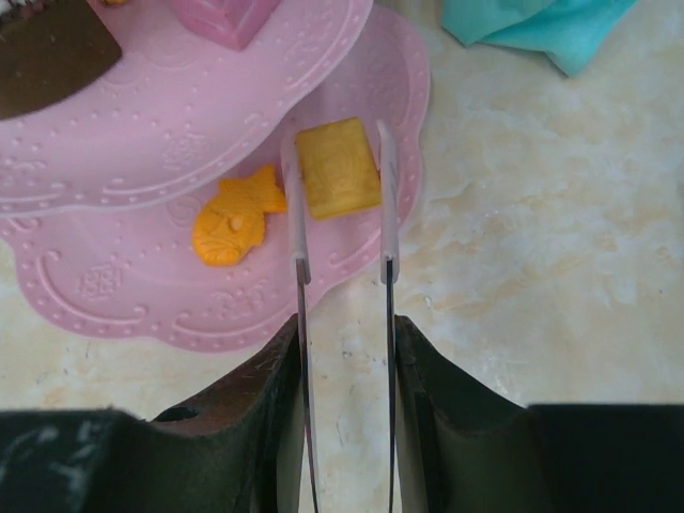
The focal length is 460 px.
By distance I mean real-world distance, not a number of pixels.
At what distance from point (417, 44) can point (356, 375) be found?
0.190m

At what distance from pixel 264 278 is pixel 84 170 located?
0.112m

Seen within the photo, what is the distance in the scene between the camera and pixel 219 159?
0.476 ft

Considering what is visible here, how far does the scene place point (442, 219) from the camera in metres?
0.256

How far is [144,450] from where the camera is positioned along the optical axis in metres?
0.036

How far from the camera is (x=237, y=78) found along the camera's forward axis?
6.51 inches

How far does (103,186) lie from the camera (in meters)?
0.150

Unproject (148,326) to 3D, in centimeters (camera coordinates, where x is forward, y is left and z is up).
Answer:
(24.3, 10.0, -3.6)

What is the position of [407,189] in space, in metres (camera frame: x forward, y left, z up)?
(0.239, -0.034, 0.035)

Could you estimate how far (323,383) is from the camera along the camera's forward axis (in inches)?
9.48

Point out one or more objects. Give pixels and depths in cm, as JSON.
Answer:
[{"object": "yellow rectangular pastry", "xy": [337, 168], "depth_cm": 15.8}, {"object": "bottom tier", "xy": [106, 289], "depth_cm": 25.6}, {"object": "brown pastry", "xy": [31, 55], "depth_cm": 15.0}, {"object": "orange fish-shaped pastry", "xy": [233, 218], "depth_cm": 24.8}]

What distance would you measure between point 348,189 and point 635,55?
23.3 centimetres

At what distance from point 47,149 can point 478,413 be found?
16.5 centimetres

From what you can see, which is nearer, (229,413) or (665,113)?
(229,413)

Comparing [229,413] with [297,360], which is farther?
[297,360]

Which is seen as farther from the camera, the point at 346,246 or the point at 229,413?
the point at 346,246

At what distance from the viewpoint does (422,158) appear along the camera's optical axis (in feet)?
0.874

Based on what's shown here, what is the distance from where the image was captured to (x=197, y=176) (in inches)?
5.55
